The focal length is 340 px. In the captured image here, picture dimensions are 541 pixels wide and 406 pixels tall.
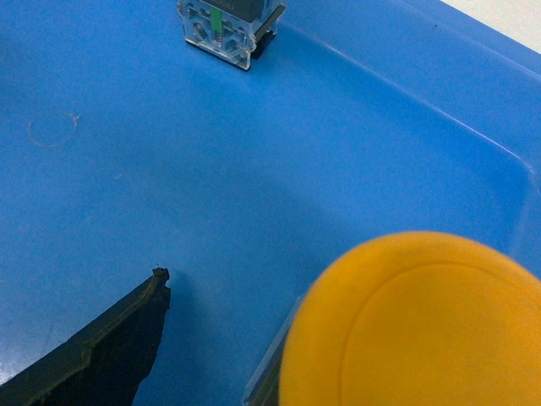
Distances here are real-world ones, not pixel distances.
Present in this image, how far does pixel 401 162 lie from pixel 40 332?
135mm

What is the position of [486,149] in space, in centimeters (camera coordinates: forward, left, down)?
(14.4, -9.1, -2.7)

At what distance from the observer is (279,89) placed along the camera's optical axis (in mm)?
141

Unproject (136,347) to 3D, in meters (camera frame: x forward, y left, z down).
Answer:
(0.080, 0.033, 0.033)

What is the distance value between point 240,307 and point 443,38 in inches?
5.10

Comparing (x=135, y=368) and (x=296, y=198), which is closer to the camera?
(x=135, y=368)

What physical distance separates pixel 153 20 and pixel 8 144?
3.09 inches

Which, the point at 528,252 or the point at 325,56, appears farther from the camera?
the point at 325,56

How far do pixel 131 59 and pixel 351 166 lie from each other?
99 mm

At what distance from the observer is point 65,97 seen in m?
0.124

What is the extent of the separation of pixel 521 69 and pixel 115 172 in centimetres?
15.6

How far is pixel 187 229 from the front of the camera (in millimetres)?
111

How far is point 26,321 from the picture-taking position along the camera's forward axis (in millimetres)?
94

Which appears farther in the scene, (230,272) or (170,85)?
(170,85)

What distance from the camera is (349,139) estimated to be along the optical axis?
136 millimetres

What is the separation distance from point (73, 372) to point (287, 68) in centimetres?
13.2

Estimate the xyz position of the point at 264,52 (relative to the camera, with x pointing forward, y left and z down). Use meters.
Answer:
(0.148, 0.005, -0.070)

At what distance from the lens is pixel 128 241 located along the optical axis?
0.106 m

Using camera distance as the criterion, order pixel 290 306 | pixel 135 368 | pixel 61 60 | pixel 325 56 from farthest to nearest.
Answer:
pixel 325 56, pixel 61 60, pixel 290 306, pixel 135 368

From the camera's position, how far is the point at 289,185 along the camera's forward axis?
12.3cm

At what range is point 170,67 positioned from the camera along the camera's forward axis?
13.7 cm

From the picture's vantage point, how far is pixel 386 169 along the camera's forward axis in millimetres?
133

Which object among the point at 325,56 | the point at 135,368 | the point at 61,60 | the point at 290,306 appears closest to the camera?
the point at 135,368
